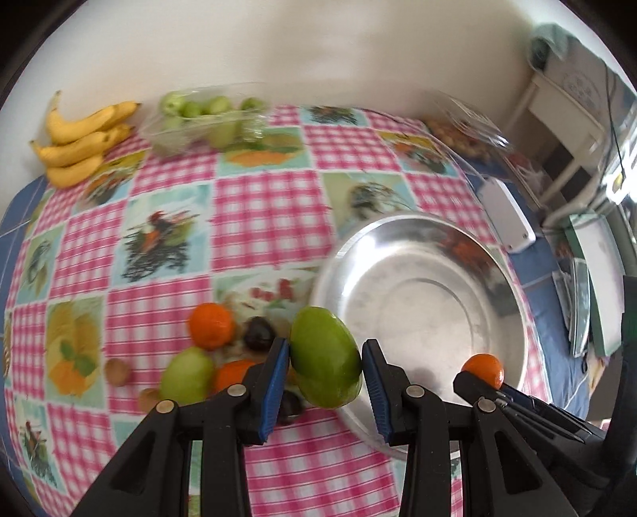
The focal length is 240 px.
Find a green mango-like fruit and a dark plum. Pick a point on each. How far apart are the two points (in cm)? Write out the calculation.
Green mango-like fruit: pixel (325, 356), depth ≈ 11.0 cm
Dark plum: pixel (259, 333), depth ≈ 17.6 cm
Difference in the image plane ≈ 4.9 cm
Depth difference = 17.6 − 11.0 = 6.6 cm
Total distance = √(difference in the image plane² + depth difference²) = √(4.9² + 6.6²) = 8.2 cm
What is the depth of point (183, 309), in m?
0.19
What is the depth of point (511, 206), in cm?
26.9
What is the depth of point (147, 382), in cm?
15.8
